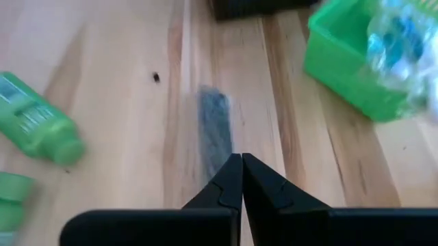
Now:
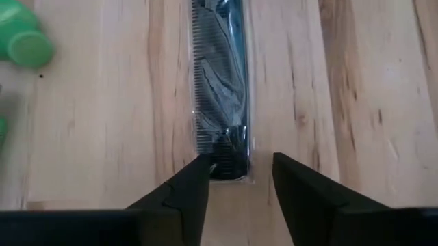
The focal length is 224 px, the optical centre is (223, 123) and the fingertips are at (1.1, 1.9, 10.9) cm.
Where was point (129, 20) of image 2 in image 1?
[150, 136]
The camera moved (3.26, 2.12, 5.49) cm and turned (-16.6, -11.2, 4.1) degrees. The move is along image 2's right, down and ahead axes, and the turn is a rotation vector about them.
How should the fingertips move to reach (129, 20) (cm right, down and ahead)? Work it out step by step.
Same point in image 1: (150, 136)
Lens distortion: small
Without the rotation = (150, 136) rotated by (16.6, 11.2, -4.1) degrees = (194, 74)
Shift in x = 194 - 129 = 65 px
Pixels from centre = 194 - 223 = -29 px
Depth = (focal length * move right - pixels from centre * move ahead) / shift = (224 * 3.26 - (-29) * 5.49) / 65 = (730.24 - (-159.21)) / 65 = 889.45 / 65 = 13.7 cm
Right of the camera = (x - centre x) * depth / focal length = (129 - 223) * 13.7 / 224 = -5.7 cm
Down from the camera = (y - centre y) * depth / focal length = (20 - 123) * 13.7 / 224 = -6.3 cm
Offset = (right, down, depth) - fingertips = (-5.7, -6.3, 13.7) - (1.1, 1.9, 10.9) = (-6.8, -8.2, 2.8) cm
Between the fingers? no
